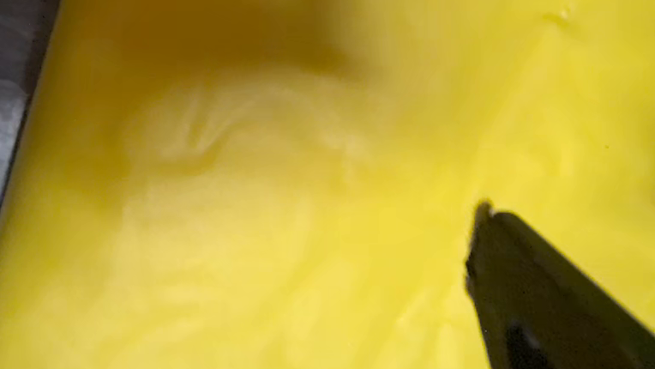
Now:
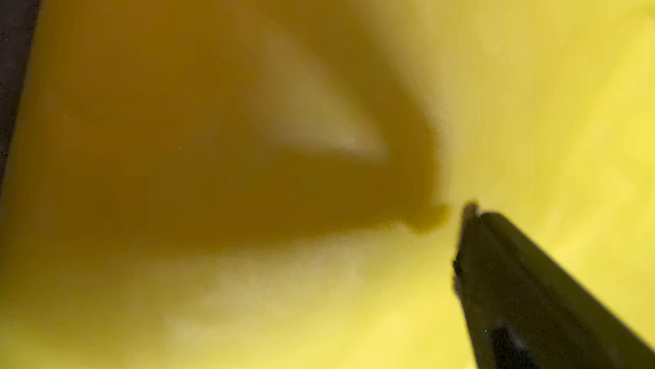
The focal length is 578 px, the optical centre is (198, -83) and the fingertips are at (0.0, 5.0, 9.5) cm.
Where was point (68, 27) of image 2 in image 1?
out of view
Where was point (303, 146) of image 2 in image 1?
[267, 106]
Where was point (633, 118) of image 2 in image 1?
[539, 107]
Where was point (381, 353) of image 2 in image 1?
[326, 292]
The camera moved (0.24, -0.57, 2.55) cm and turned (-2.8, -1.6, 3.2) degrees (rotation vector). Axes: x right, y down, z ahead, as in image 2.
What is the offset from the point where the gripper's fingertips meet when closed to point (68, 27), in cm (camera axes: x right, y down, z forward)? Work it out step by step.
In image 1: out of view, so can't triangulate
Depth by eye ~ 9.3 cm
Right of the camera = (x - centre x) * depth / focal length = (68 - 198) * 9.3 / 578 = -2.1 cm
Down from the camera = (y - centre y) * depth / focal length = (27 - (-83)) * 9.3 / 578 = 1.8 cm
Offset = (right, down, depth) - fingertips = (-2.1, 1.8, 9.3) - (0.0, 5.0, 9.5) = (-2.1, -3.2, -0.2) cm
Would closing now pinch that exact spot? no
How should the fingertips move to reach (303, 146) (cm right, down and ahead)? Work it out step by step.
In image 1: (267, 106)
Lens distortion: small
Corrected for the turn = (267, 106) rotated by (2.8, 1.6, -3.2) degrees = (292, 71)
Shift in y = 71 - 146 = -75 px
Pixels from centre = 71 - (-83) = 154 px
Depth = (focal length * move down - pixels from centre * move ahead) / shift = (578 * (-0.57) - 154 * 2.55) / (-75) = (-329.46 - 392.7) / (-75) = -722.16 / (-75) = 9.6 cm
Right of the camera ~ 1.7 cm
Down from the camera ~ 3.6 cm
Offset = (right, down, depth) - fingertips = (1.7, 3.6, 9.6) - (0.0, 5.0, 9.5) = (1.7, -1.4, 0.1) cm
Would closing now pinch that exact spot? maybe
